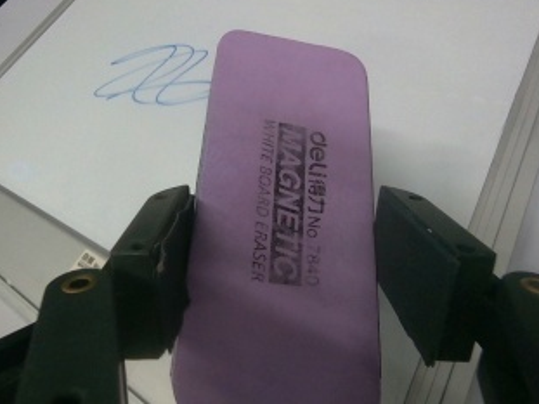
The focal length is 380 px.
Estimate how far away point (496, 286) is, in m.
0.067
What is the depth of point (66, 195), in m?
0.255
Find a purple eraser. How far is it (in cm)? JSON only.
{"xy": [278, 342], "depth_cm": 8.3}
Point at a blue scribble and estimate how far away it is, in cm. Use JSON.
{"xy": [153, 82], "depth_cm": 28.4}
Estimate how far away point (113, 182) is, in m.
0.246
